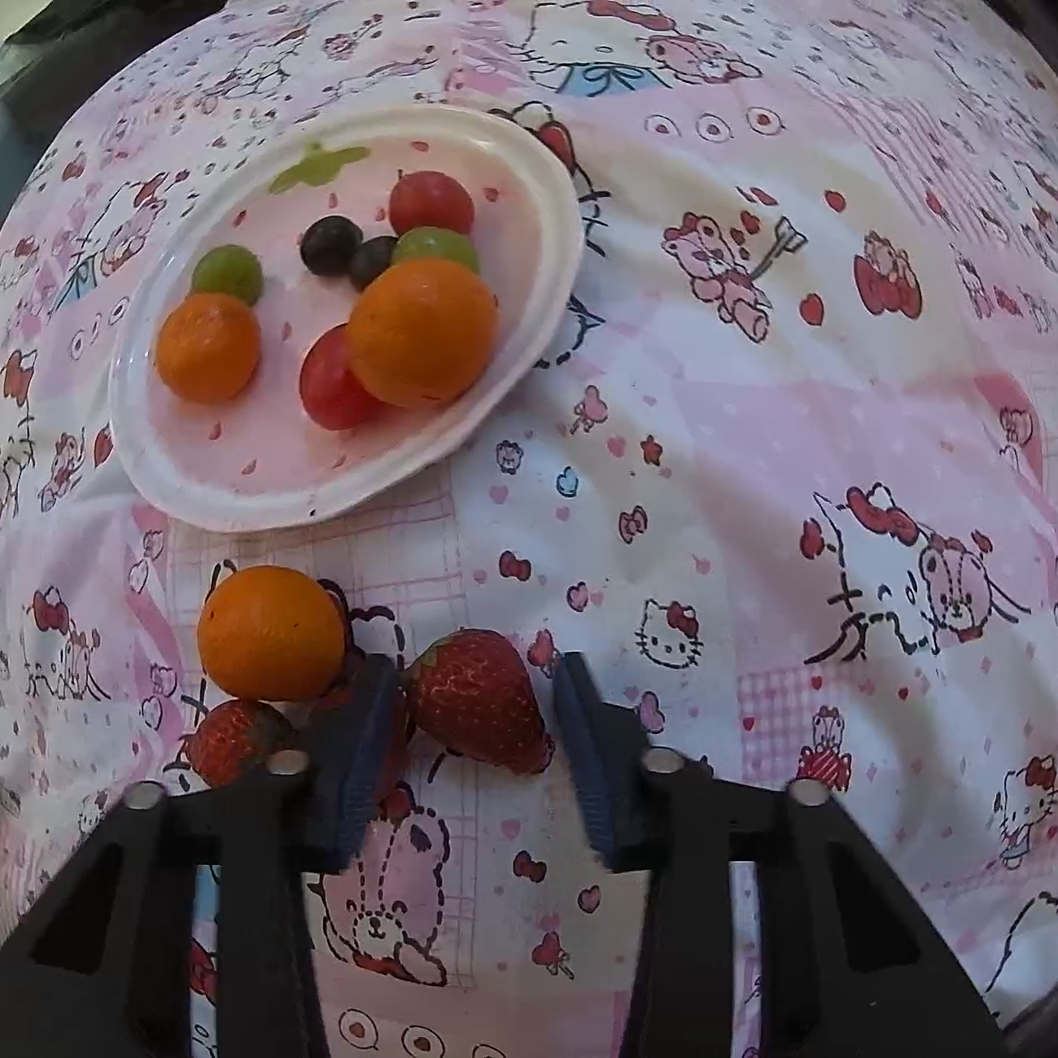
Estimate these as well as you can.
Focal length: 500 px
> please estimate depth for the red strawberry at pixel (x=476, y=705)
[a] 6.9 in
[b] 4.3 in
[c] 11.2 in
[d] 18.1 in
b
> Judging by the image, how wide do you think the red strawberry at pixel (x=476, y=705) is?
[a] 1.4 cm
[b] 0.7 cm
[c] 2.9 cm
c
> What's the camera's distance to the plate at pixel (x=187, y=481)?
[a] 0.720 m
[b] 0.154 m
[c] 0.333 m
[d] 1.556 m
b
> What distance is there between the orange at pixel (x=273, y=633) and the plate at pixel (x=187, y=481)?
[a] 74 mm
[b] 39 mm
a
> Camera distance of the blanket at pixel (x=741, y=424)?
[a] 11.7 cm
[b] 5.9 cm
a
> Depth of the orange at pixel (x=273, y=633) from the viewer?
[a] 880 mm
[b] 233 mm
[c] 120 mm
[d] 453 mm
c
